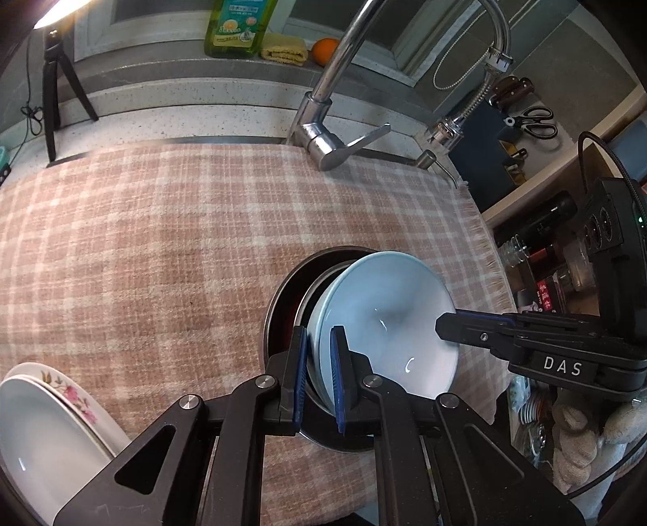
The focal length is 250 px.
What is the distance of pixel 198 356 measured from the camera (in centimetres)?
17.3

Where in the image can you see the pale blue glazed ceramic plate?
[388,324]

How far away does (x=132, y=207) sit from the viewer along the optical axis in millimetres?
188

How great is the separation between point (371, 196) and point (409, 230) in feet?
0.23

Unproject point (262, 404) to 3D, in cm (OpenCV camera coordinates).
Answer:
(-1.9, 4.4, 7.1)

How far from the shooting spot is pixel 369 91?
0.40 metres

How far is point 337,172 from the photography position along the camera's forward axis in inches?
12.22

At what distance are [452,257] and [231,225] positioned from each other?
31.6 cm

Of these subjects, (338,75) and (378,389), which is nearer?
(378,389)

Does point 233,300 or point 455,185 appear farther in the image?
point 455,185

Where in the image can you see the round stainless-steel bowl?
(279,295)

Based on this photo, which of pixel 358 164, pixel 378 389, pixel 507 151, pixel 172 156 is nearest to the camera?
pixel 378 389

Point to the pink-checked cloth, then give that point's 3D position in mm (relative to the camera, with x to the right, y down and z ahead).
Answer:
(142, 243), at (-159, -23, 182)

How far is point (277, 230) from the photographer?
24.3 cm

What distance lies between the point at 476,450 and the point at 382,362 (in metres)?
0.12

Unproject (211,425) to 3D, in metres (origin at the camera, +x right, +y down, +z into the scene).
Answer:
(-0.035, 0.050, 0.063)

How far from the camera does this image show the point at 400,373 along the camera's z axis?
6.26 inches

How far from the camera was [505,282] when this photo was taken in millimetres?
375

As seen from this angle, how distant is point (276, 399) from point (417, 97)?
2.205ft

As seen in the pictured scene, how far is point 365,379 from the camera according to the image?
0.08 meters
